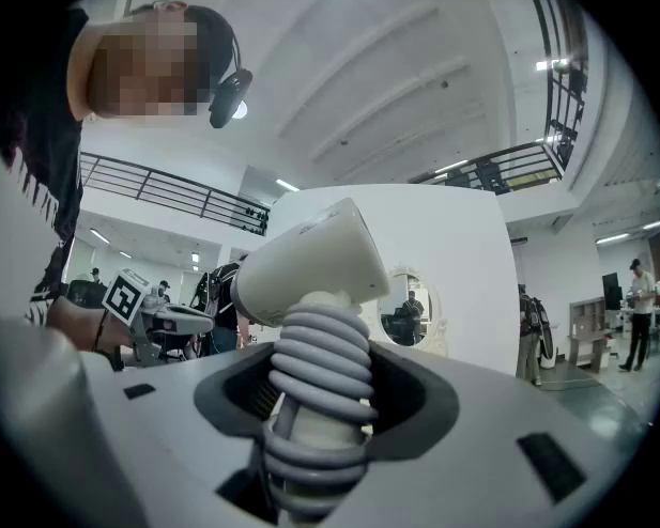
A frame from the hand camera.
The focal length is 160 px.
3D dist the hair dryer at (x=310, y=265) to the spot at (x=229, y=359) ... 62 millimeters
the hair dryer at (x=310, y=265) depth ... 88 millimeters
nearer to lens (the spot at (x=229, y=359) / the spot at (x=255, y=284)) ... the spot at (x=229, y=359)
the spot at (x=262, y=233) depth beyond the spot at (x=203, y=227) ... 1050 millimeters
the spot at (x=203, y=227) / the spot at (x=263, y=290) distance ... 3851 millimeters
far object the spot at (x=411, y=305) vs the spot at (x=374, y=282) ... the spot at (x=411, y=305)
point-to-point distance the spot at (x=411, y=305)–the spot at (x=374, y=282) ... 1269 millimeters
